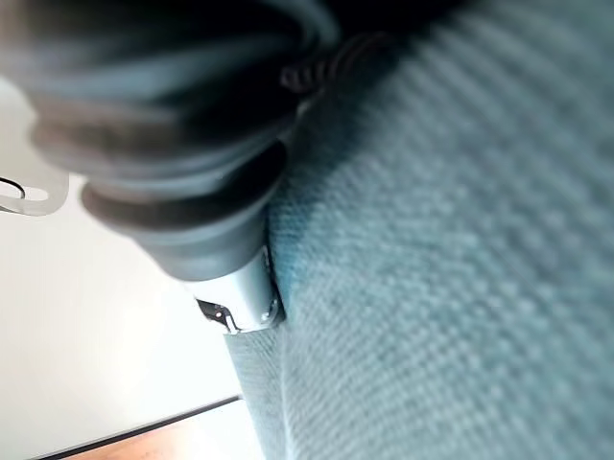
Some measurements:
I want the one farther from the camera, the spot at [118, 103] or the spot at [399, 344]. The more distant is the spot at [399, 344].
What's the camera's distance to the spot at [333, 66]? 0.071 m.
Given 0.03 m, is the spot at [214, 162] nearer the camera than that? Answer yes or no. no
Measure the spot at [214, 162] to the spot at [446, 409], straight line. About 0.071 m apart.
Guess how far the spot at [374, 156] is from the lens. Roughly 0.070 m from the viewpoint.
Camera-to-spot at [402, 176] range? Somewhere near 0.065 m.
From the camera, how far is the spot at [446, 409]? Its depth is about 0.063 m.
